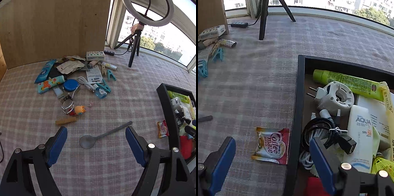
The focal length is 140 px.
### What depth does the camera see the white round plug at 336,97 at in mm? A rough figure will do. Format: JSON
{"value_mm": 228}

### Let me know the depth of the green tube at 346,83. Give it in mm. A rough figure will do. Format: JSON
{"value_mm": 265}

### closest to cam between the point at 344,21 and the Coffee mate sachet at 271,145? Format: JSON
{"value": "Coffee mate sachet at 271,145"}

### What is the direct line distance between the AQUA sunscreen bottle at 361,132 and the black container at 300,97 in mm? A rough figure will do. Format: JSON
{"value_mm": 111}

